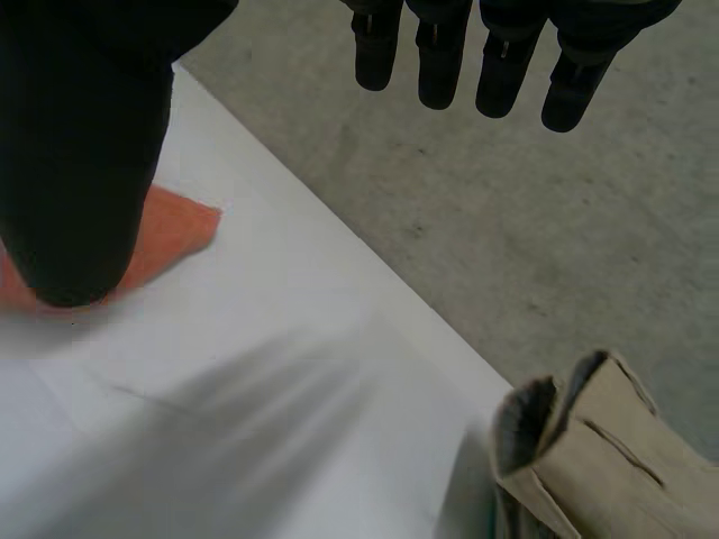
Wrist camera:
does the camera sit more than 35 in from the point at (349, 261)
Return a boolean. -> False
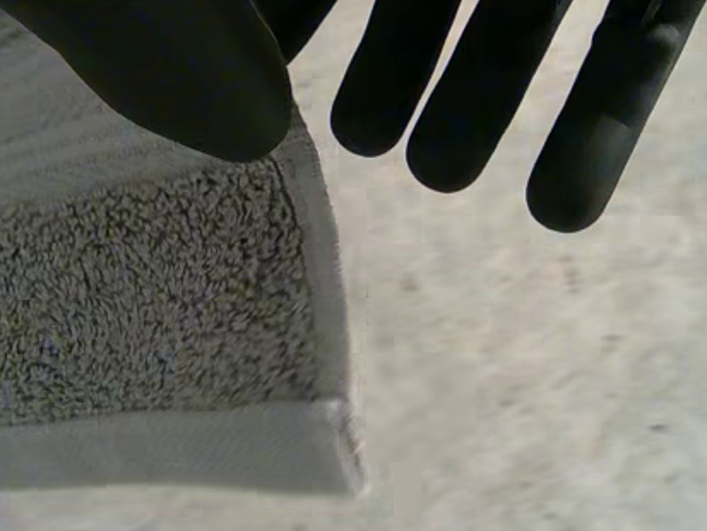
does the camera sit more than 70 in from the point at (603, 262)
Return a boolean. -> False
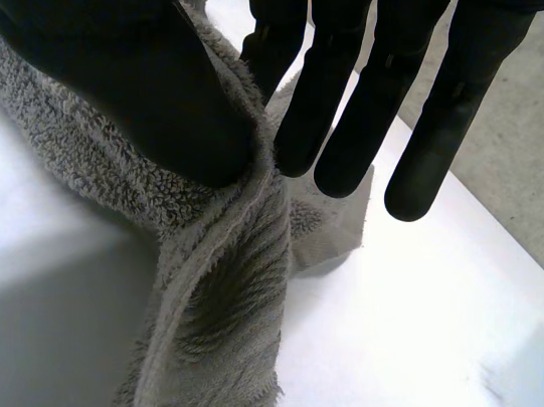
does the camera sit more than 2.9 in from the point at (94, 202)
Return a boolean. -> True
